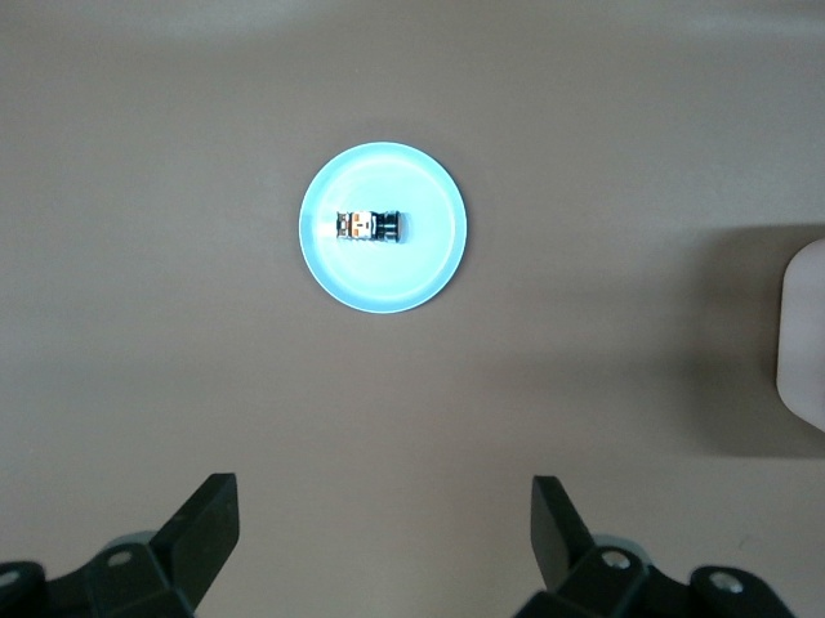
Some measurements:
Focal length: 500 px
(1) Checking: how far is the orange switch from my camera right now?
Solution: ~53.5 cm
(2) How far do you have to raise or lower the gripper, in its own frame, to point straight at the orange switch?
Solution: up: 12.5 cm
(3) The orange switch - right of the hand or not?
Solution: nope
